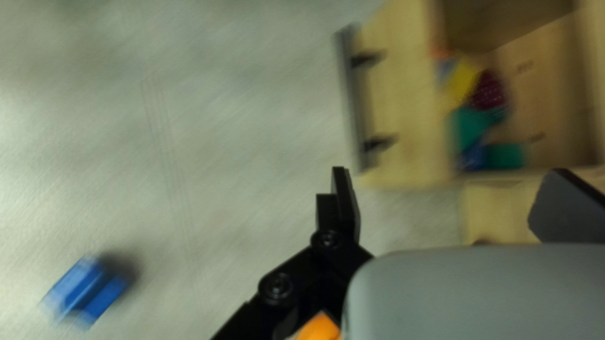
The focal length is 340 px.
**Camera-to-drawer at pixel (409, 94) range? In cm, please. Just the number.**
24.8

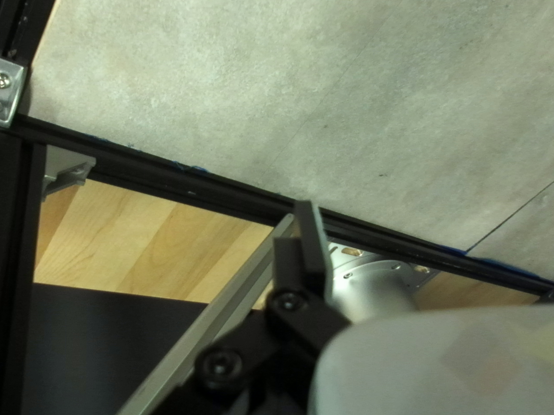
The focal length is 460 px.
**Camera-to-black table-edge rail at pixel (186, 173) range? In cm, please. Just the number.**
30.7

